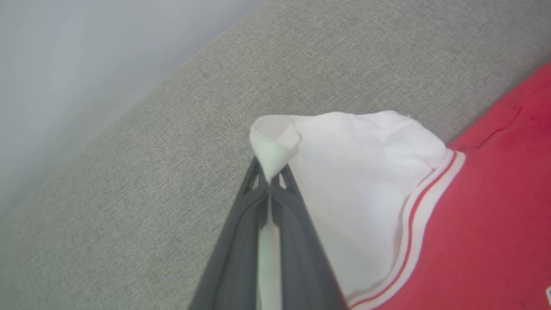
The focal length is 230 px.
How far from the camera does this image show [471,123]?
15.8 centimetres

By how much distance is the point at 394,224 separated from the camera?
0.15m

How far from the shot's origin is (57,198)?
0.666ft

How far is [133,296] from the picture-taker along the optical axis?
0.537 ft

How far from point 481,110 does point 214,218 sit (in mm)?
215

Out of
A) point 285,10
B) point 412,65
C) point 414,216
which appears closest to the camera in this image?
point 414,216

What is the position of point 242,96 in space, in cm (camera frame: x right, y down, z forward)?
(-2.9, -5.2, 19.6)

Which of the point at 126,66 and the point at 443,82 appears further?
the point at 126,66

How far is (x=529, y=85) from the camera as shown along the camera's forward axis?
0.16 m

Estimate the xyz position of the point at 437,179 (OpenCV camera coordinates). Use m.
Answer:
(0.111, 0.017, 0.151)

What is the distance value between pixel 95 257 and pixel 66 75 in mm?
269

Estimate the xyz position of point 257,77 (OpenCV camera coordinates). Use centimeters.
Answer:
(-1.6, -7.0, 19.8)

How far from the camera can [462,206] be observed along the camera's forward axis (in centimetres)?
14.7

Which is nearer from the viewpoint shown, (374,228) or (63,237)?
(374,228)

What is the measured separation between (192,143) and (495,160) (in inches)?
8.94

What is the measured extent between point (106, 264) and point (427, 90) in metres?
0.28

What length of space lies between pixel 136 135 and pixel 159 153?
0.04 m

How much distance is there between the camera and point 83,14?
25.2 cm

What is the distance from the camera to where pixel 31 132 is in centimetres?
32.8

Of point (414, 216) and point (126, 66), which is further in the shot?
point (126, 66)

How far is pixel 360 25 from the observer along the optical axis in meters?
0.20

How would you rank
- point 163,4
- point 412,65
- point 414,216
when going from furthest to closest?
point 163,4 > point 412,65 > point 414,216

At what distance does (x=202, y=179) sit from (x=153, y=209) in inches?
1.80
